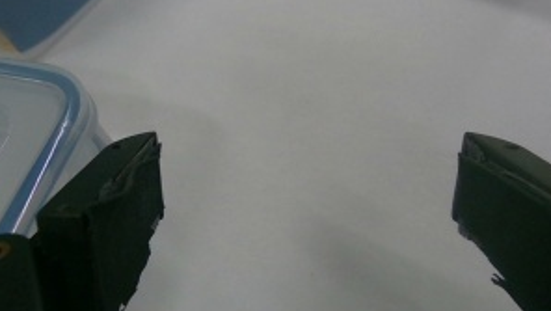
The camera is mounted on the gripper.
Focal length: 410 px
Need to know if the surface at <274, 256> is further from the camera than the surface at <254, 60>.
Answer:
no
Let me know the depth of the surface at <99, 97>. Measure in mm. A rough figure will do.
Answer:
190
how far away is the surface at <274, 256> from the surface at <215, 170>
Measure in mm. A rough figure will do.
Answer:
43
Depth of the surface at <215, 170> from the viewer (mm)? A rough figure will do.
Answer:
167
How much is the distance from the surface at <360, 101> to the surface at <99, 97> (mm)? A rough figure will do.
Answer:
121
